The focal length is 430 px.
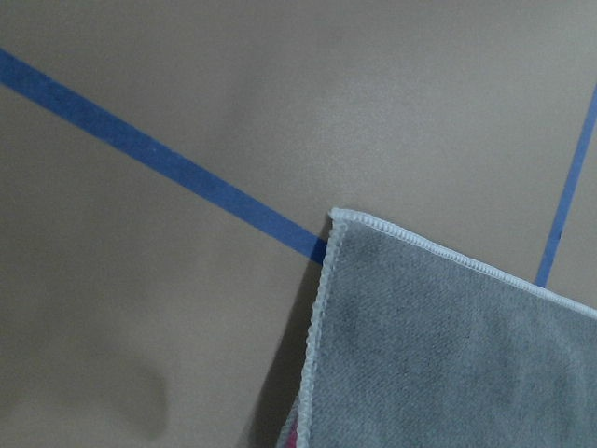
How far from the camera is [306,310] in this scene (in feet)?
0.62

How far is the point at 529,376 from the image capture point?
243 mm

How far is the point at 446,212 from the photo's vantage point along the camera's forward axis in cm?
22.2

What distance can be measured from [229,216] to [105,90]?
0.06 m

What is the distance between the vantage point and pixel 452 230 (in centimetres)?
22.4

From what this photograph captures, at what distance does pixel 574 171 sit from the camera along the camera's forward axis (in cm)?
26.7

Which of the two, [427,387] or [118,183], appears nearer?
[118,183]

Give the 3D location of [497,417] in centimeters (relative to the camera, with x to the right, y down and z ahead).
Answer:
(10.7, 10.3, 23.1)

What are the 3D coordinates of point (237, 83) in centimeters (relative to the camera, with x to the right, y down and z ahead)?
(-2.5, -5.8, 17.7)

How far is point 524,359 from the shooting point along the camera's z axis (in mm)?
242

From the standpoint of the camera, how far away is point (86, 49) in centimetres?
15.3

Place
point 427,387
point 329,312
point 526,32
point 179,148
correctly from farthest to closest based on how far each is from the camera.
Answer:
point 526,32, point 427,387, point 329,312, point 179,148

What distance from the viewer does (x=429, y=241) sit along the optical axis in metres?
0.22

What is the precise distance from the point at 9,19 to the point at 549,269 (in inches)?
11.24

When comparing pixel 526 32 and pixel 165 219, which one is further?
pixel 526 32

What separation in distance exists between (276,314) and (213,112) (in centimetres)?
8.7

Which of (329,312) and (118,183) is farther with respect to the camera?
(329,312)

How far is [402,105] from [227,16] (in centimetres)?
9.2

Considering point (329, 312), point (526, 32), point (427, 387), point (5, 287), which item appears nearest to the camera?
point (5, 287)

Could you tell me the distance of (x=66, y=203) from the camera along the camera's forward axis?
150mm

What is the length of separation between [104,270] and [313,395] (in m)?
0.10

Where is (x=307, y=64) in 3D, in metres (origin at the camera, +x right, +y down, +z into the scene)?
(0.004, -0.071, 0.190)

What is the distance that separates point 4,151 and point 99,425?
100 mm
